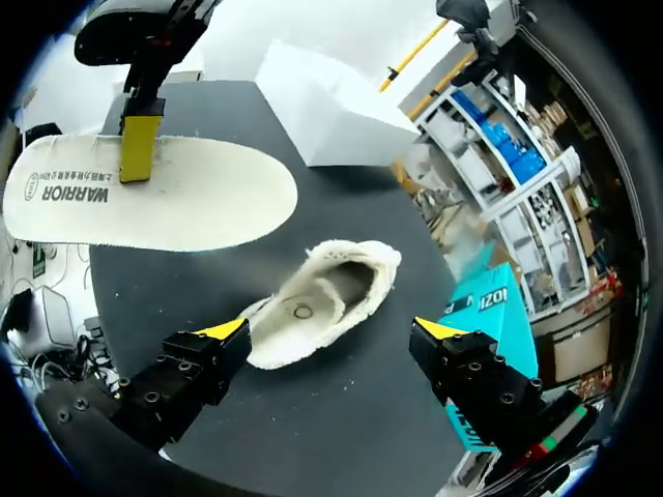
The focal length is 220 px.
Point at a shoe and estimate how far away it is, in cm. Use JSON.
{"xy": [321, 300], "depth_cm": 27.1}
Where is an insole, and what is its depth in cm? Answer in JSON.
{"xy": [155, 198], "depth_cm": 9.9}
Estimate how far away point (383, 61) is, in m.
1.341
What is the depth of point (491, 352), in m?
0.059
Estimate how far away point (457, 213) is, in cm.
158.1
